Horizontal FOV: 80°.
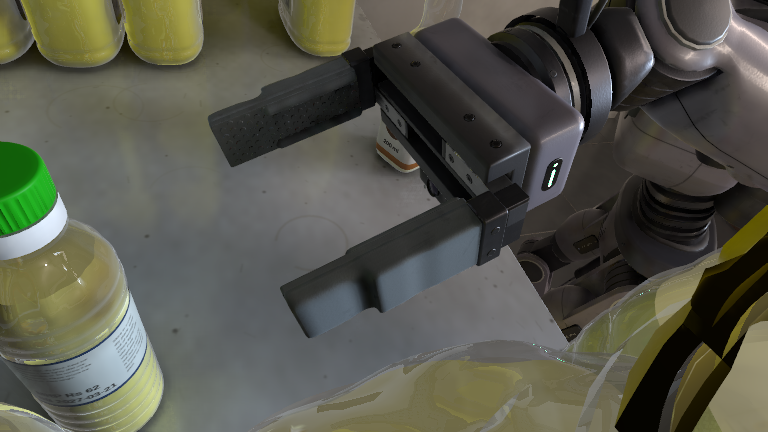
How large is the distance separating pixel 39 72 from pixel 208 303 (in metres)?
0.31

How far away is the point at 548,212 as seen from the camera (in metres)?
2.21

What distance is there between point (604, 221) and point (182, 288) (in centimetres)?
105.2

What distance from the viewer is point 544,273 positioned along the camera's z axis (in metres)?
1.30

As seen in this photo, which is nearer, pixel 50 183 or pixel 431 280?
pixel 50 183

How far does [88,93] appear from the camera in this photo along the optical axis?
41.6cm

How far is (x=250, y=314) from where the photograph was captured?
29.0cm

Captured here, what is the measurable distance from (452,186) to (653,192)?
30.20 inches

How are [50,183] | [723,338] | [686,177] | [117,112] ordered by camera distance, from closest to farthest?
[723,338]
[50,183]
[117,112]
[686,177]

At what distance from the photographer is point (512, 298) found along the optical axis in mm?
336

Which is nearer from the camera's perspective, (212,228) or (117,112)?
(212,228)

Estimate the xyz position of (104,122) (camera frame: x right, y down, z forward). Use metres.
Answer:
(-0.240, -0.080, 0.393)

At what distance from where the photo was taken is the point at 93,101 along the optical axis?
0.41 metres

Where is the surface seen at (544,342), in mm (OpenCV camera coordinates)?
(110, 87, 314)

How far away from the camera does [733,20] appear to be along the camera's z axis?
214mm

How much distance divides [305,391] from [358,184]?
185 millimetres

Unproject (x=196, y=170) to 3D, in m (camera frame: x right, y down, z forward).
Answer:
(-0.152, -0.037, 0.372)

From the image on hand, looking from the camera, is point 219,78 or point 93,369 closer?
point 93,369

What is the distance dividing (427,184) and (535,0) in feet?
7.52

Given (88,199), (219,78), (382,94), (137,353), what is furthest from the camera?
(219,78)

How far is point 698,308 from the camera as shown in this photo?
0.02m

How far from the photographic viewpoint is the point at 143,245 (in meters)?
0.31

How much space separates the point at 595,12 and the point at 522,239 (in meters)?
1.93
